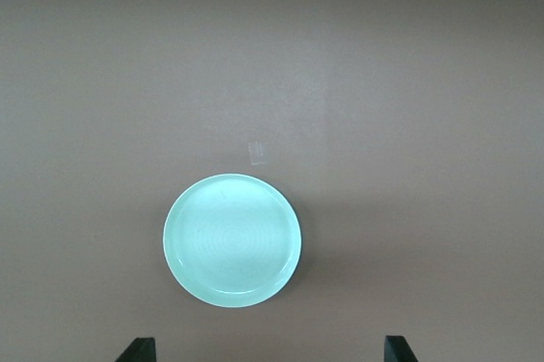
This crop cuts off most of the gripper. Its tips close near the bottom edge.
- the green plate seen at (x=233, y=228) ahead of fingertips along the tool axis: 0.368 metres
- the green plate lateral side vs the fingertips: left
